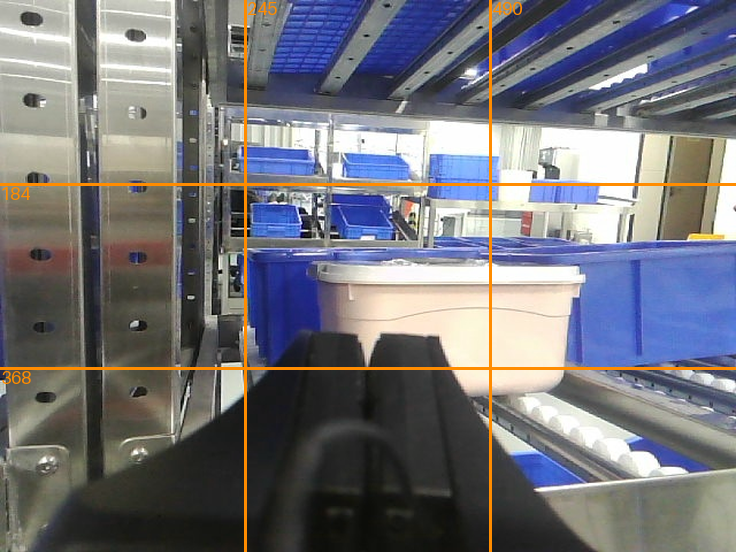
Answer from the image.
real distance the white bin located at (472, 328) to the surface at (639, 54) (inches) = 21
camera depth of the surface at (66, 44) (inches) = 13
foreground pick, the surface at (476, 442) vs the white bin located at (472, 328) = surface at (476, 442)
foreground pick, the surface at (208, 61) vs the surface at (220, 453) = surface at (220, 453)
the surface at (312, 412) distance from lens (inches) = 3
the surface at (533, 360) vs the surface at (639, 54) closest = surface at (533, 360)
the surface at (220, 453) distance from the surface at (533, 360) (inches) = 25
